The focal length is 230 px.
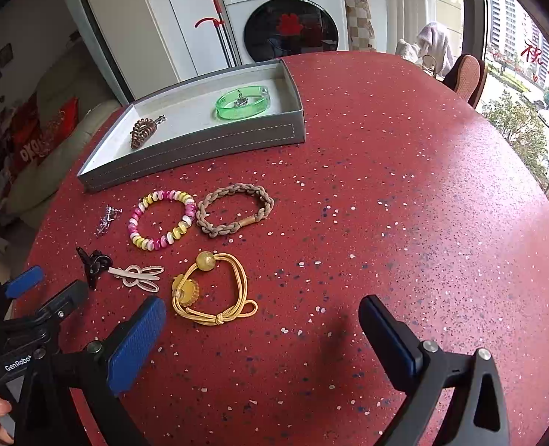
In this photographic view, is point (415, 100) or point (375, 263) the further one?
point (415, 100)

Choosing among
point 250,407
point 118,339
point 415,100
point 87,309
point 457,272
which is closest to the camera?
point 118,339

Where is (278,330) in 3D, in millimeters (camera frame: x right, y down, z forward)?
(3, 62, 124)

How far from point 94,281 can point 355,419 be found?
226mm

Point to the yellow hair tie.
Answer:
(213, 291)

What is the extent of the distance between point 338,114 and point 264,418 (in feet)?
0.958

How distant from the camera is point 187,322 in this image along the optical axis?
0.133 m

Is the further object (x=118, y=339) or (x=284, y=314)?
(x=284, y=314)

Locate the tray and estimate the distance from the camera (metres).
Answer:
(200, 145), 0.210 metres

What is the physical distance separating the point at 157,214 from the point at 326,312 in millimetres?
167

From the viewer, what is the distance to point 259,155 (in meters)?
0.216

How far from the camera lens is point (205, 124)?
0.267m

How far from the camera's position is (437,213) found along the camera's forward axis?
0.150 m

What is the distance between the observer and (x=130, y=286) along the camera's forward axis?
0.154 m

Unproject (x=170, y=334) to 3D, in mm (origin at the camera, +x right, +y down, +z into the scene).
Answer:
(-69, 75, 129)

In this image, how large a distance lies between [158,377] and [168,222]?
0.420 feet

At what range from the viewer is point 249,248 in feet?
0.522

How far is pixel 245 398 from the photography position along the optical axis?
102 mm

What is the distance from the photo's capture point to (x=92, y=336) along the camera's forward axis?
0.427 feet
